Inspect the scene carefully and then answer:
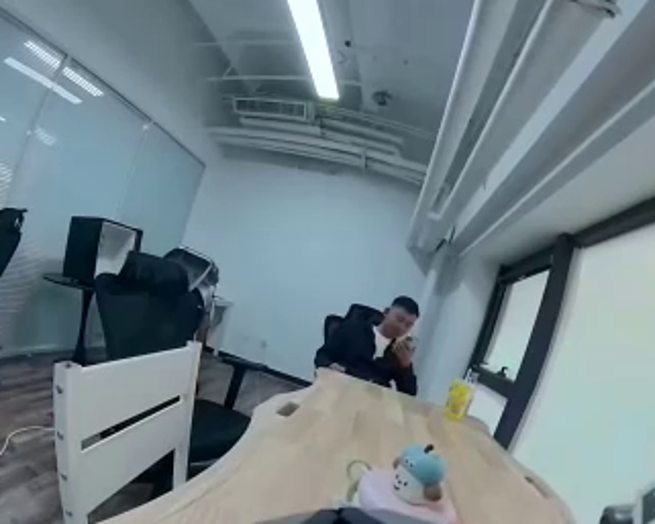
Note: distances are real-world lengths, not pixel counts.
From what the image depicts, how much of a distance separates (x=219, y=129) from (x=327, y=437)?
12.948 ft

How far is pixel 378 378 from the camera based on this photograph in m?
1.601

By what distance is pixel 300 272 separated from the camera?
3610mm

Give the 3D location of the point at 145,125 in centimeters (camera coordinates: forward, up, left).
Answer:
(289.5, 146.6, 178.7)

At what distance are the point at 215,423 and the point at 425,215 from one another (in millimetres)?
2190

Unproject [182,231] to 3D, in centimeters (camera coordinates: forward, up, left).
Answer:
(383.0, 45.2, 183.9)

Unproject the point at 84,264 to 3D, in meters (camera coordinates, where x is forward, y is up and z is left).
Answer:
(1.982, 0.083, 1.792)

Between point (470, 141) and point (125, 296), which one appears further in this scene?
point (470, 141)

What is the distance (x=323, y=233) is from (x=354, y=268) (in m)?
0.548

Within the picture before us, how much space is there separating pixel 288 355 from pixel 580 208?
3066 mm

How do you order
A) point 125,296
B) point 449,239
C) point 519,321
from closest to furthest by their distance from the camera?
point 125,296 < point 519,321 < point 449,239

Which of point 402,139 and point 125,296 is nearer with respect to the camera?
point 125,296

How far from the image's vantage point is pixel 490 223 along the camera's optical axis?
217.3 cm

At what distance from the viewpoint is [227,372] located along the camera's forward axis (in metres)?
2.936

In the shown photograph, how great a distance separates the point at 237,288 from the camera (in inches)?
144.67

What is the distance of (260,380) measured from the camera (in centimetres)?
307.3

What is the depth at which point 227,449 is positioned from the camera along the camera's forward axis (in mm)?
910

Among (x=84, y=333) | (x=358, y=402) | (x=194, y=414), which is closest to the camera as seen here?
(x=358, y=402)

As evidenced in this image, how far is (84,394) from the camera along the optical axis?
314mm

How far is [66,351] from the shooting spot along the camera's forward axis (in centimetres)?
226.0

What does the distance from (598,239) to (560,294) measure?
0.333 m

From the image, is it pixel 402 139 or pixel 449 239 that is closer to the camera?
pixel 449 239

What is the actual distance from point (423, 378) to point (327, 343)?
50.50 inches
